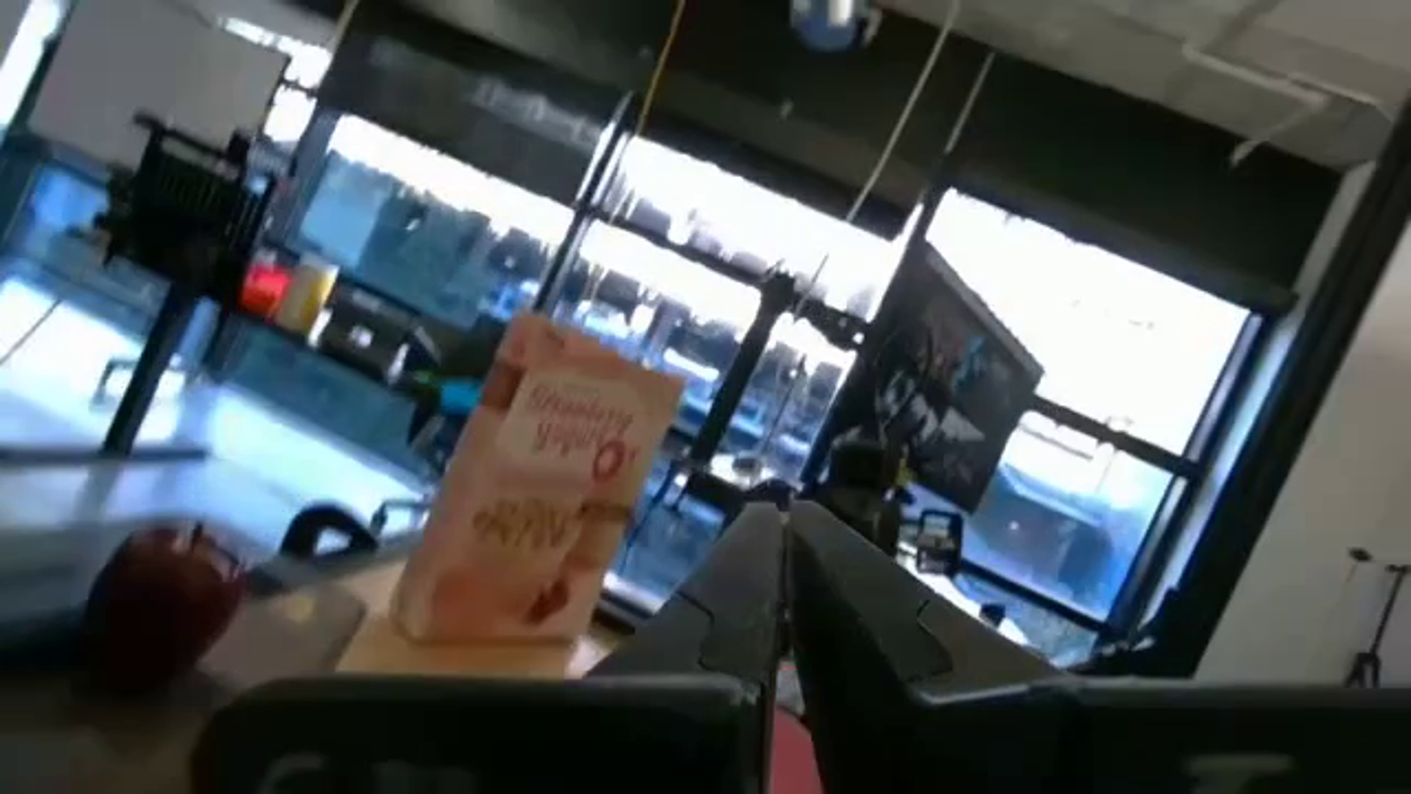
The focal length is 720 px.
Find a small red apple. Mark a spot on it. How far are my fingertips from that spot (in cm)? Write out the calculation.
Where the fingertips would meet: at (778, 529), depth ~ 11.0 cm
Small red apple: at (168, 585), depth ~ 37.1 cm
Ahead = object depth - fingertip depth = 37.1 - 11.0 = 26.1 cm
Right of the fingertips ~ -29.6 cm
Down from the fingertips ~ 7.6 cm
Total distance = sqrt(ahead**2 + right**2 + down**2) = sqrt(26.1**2 + (-29.6)**2 + 7.6**2) = 40.2 cm
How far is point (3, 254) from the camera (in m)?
3.74
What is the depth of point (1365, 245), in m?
0.61
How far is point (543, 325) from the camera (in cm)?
55.6
